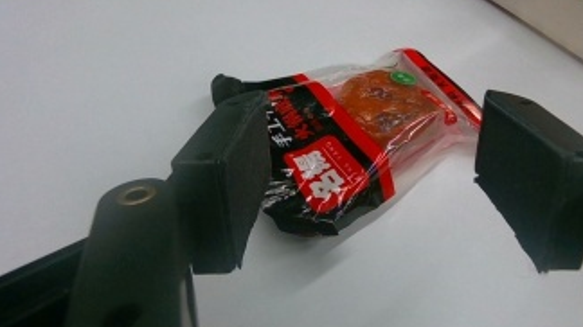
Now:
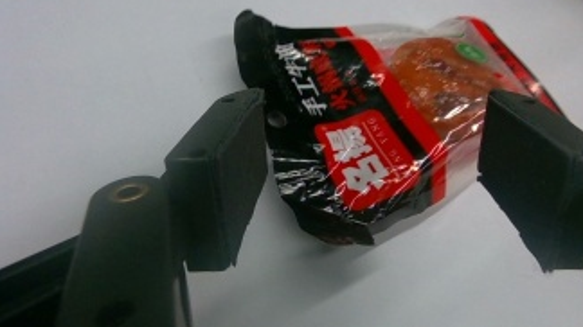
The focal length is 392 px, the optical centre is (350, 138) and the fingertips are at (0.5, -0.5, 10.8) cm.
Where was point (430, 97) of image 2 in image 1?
[373, 118]
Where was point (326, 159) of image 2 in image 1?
[295, 178]
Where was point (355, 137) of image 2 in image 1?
[317, 158]
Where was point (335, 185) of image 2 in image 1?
[304, 197]
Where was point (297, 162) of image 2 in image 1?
[273, 184]
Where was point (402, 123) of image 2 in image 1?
[352, 141]
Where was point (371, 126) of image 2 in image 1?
[328, 148]
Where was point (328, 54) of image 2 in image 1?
[288, 98]
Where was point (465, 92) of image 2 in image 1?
[399, 110]
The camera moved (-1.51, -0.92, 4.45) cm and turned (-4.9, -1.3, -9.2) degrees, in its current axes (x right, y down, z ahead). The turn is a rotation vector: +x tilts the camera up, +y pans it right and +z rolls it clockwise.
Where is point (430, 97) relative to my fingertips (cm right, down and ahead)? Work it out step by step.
Same point in image 1: (373, 118)
Lens distortion: small
Corrected for the turn = (373, 118) rotated by (4.9, 1.3, 9.2) degrees = (388, 89)
Parallax in x = 388 - 430 = -42 px
Pixels from centre = 388 - 350 = 38 px
Depth = (focal length · move right - pixels from centre · move ahead) / parallax = (392 · (-1.51) - 38 · 4.45) / (-42) = (-591.92 - 169.1) / (-42) = -761.02 / (-42) = 18.1 cm
Right of the camera = (x - centre x) · depth / focal length = (430 - 350) · 18.1 / 392 = 3.7 cm
Down from the camera = (y - centre y) · depth / focal length = (97 - 138) · 18.1 / 392 = -1.9 cm
Offset = (right, down, depth) - fingertips = (3.7, -1.9, 18.1) - (0.5, -0.5, 10.8) = (3.2, -1.4, 7.3) cm
If I closed now, would that point be between the fingertips? no
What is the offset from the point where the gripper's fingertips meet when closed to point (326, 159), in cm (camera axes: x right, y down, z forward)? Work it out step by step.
Same point in image 1: (295, 178)
Lens distortion: small
Corrected for the turn = (295, 178) rotated by (4.9, 1.3, 9.2) degrees = (301, 136)
Parallax in x = 301 - 326 = -25 px
Pixels from centre = 301 - 350 = -49 px
Depth = (focal length · move right - pixels from centre · move ahead) / parallax = (392 · (-1.51) - (-49) · 4.45) / (-25) = (-591.92 - (-218.05)) / (-25) = -373.87 / (-25) = 15.0 cm
Right of the camera = (x - centre x) · depth / focal length = (326 - 350) · 15.0 / 392 = -0.9 cm
Down from the camera = (y - centre y) · depth / focal length = (159 - 138) · 15.0 / 392 = 0.8 cm
Offset = (right, down, depth) - fingertips = (-0.9, 0.8, 15.0) - (0.5, -0.5, 10.8) = (-1.4, 1.3, 4.2) cm
If I closed now, would that point be between the fingertips? no
